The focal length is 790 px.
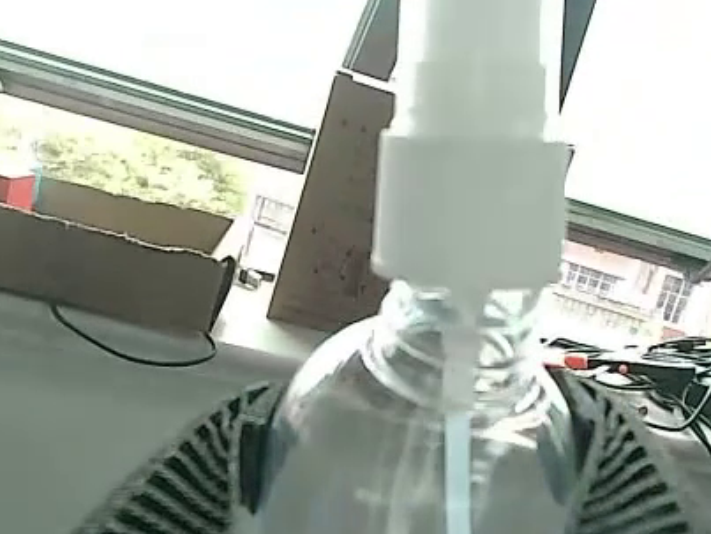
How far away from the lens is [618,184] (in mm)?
918

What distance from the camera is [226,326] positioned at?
1.763ft

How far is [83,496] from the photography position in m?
0.57

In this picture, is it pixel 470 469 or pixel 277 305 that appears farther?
pixel 277 305

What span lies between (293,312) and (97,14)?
0.42 m

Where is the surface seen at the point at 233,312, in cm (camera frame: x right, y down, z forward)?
(-8.5, 3.2, 56.5)

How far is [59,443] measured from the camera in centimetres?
55.4

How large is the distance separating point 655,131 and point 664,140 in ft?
0.07

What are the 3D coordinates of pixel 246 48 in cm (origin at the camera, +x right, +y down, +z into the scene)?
(-11.2, -22.4, 82.1)

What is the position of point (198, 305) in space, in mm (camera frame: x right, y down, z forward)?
(-96, 24, 500)

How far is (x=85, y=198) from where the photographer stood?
66.1 centimetres

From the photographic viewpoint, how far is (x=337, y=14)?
810 millimetres

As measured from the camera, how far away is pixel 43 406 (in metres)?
0.55

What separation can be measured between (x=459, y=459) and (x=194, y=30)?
0.77 metres

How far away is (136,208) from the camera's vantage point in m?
0.66

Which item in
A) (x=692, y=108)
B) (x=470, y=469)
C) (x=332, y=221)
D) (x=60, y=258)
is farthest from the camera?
(x=692, y=108)

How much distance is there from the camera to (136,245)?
1.582 feet

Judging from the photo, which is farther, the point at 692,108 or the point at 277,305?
the point at 692,108

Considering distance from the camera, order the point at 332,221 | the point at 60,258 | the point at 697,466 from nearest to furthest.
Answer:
the point at 60,258 < the point at 332,221 < the point at 697,466

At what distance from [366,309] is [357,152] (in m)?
0.11

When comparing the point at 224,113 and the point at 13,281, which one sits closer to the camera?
the point at 13,281

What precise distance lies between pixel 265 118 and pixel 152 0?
155 millimetres

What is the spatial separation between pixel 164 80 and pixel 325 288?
37.9 centimetres
